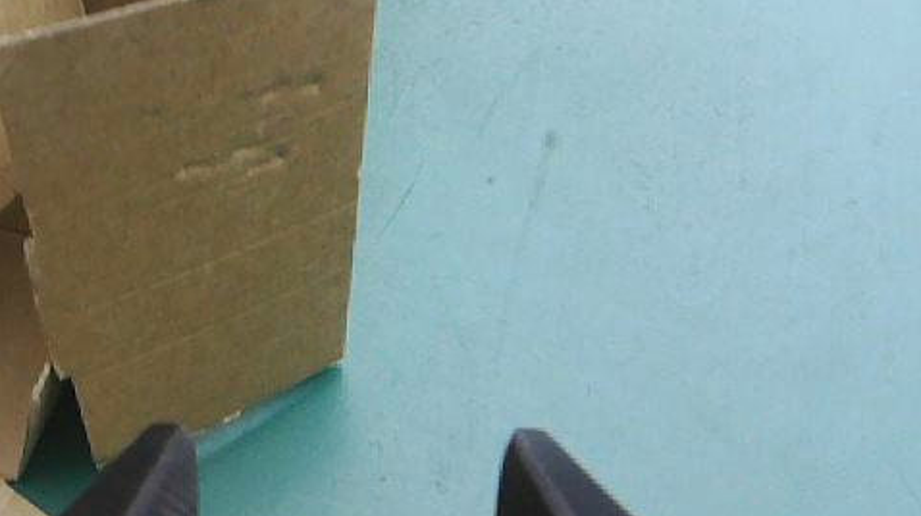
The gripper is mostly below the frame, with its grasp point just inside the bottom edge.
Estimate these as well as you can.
to point at the box near [43, 97] how must the gripper move in left right and up down
Use inches. Reply in plain English.
Answer: 2.6 in left and 1.1 in up, then it's aligned.
Ignoring left-right and up-down, how far ahead of the fingers along the gripper's axis is the box near [43, 97] in inches? Reply in plain English.
Answer: About 4.3 in, forward only.
